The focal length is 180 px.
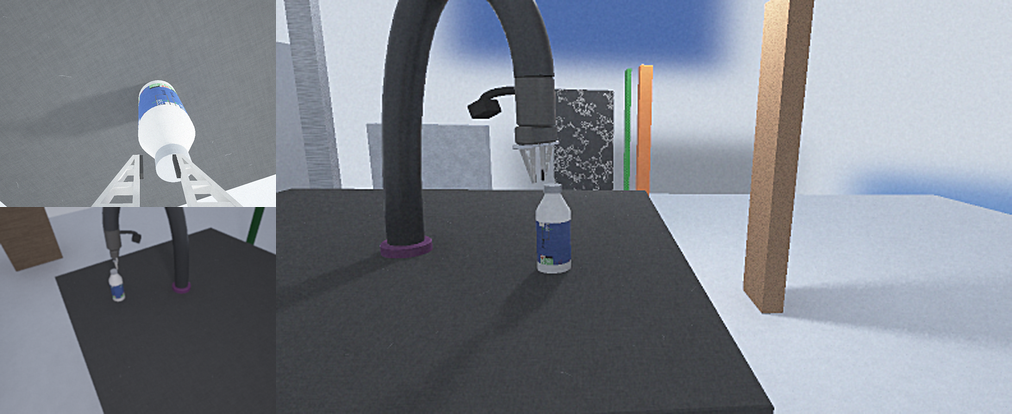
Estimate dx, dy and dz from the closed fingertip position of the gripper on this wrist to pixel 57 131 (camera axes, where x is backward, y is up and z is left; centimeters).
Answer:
(-17.7, -0.9, 15.4)

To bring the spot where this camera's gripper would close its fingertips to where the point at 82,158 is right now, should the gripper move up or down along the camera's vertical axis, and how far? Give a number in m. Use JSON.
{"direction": "down", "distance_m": 0.064}

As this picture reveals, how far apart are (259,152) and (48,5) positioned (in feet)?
1.346

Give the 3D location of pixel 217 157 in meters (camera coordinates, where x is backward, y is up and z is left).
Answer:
(-0.330, -0.100, -0.146)

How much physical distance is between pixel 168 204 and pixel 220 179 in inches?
4.75

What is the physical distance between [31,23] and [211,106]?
11.33 inches

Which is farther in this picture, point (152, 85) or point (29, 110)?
point (29, 110)

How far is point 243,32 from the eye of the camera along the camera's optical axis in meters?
0.243

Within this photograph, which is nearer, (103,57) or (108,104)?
(103,57)

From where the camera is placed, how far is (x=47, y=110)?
29.4 centimetres

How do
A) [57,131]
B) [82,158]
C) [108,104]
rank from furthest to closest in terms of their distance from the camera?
[82,158]
[57,131]
[108,104]

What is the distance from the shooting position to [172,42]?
0.818 feet

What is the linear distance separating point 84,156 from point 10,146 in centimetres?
13.5

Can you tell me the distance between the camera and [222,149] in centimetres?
32.3

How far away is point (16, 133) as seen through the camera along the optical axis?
12.28 inches

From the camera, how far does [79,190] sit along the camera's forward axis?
36.7cm

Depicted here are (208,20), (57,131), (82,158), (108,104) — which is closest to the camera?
(208,20)

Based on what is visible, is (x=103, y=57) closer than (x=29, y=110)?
Yes

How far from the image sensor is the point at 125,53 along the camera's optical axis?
256 mm

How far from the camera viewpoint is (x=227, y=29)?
0.794ft

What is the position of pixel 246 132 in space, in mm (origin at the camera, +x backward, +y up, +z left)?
(-308, -50, -186)

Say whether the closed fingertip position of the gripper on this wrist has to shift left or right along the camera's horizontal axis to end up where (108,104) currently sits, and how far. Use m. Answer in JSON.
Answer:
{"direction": "left", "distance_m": 0.062}

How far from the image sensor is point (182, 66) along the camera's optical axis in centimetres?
26.3

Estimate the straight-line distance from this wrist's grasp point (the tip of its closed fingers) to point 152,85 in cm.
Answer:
13.6

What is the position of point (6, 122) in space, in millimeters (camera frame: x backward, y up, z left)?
(-303, -32, 223)

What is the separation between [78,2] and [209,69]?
0.203 meters

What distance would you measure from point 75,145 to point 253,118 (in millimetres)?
307
